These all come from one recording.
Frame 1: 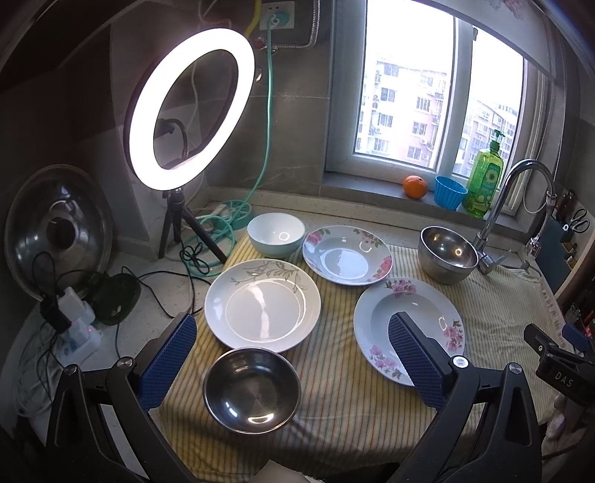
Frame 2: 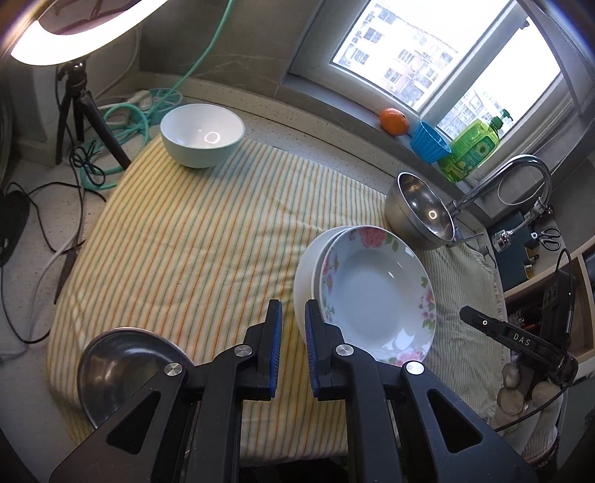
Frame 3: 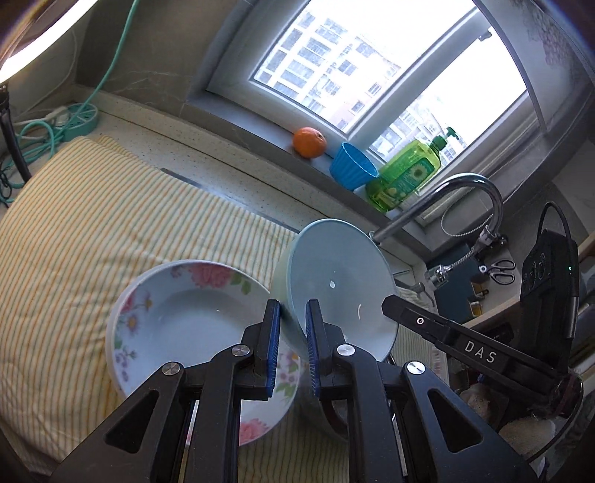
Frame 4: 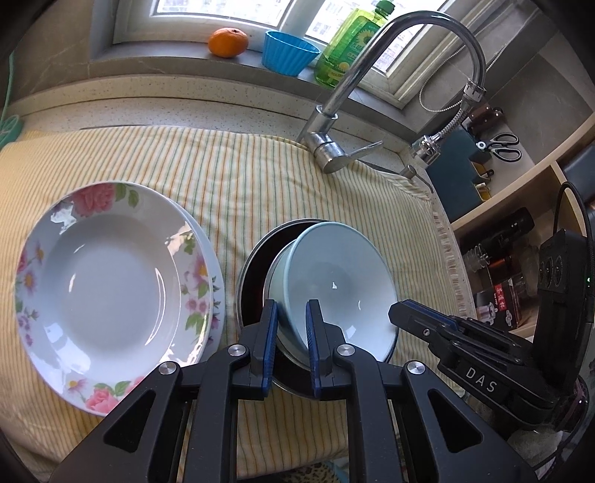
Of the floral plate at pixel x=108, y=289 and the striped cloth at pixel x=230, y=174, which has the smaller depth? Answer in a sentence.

From the camera's viewpoint, the closer of the floral plate at pixel x=108, y=289 and the striped cloth at pixel x=230, y=174 is the floral plate.

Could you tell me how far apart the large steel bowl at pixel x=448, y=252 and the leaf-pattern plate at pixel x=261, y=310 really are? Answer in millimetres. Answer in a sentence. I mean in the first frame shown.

The Euclidean distance from the large steel bowl at pixel x=448, y=252 to the leaf-pattern plate at pixel x=261, y=310 measures 415 mm.

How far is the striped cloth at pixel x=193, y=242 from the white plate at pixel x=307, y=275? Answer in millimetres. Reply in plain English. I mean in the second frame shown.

Straight-line distance, the striped cloth at pixel x=193, y=242 to the white plate at pixel x=307, y=275: 127 mm.

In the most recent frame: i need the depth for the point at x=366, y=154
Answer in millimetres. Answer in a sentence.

The depth at the point at x=366, y=154 is 311 mm.

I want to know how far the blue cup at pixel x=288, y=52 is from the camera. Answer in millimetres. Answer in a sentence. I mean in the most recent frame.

The depth at the blue cup at pixel x=288, y=52 is 290 mm.

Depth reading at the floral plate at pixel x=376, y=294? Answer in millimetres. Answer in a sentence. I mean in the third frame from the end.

The depth at the floral plate at pixel x=376, y=294 is 265 mm.

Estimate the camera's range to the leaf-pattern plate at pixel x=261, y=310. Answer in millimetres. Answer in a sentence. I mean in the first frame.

The leaf-pattern plate at pixel x=261, y=310 is at a depth of 359 mm.

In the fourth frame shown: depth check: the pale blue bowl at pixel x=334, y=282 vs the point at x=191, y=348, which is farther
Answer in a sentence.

Comparing the point at x=191, y=348 and the pale blue bowl at pixel x=334, y=282, the more distant object is the pale blue bowl at pixel x=334, y=282.

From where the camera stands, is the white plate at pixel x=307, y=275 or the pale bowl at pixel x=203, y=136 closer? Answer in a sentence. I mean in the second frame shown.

Between the white plate at pixel x=307, y=275 and the pale bowl at pixel x=203, y=136, the one that comes first in depth is the white plate.

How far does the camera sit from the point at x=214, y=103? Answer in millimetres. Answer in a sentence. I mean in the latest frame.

The estimated depth of the point at x=214, y=103 from the camera is 358 mm.

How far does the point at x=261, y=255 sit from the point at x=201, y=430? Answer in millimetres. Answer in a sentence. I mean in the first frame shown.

The direct distance between the point at x=201, y=430 and the point at x=261, y=255 works out to 340 mm.

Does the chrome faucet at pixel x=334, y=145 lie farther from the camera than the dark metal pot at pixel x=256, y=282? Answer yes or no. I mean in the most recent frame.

yes

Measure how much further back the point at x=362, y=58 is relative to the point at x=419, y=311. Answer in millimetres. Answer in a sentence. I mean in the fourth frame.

The range offset of the point at x=362, y=58 beyond the point at x=419, y=311 is 59 mm.

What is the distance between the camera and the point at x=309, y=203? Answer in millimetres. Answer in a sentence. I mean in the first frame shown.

The distance from the camera to the point at x=309, y=203 comes out to 645 mm.

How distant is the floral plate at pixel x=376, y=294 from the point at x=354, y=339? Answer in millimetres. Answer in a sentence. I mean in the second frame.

The floral plate at pixel x=376, y=294 lies at a distance from the point at x=354, y=339 of about 68 mm.

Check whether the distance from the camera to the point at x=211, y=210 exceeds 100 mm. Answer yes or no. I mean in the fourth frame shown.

yes

